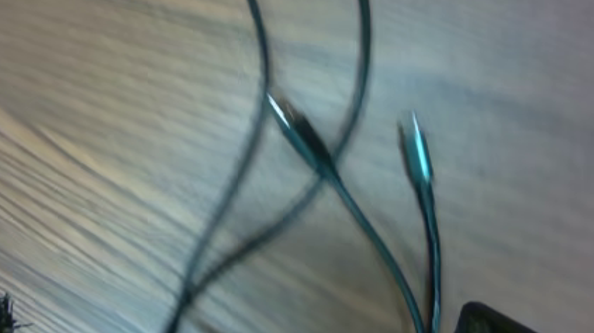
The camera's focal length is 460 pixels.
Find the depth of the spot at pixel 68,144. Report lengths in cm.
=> ~23.5 centimeters.
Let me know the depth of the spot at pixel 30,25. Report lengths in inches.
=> ~9.2 inches.
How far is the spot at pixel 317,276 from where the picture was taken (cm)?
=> ~23.0 centimeters.
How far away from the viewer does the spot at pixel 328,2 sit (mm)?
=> ~228 millimeters.
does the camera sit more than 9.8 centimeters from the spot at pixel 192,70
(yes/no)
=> Yes.
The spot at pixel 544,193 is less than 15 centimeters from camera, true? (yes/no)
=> No.
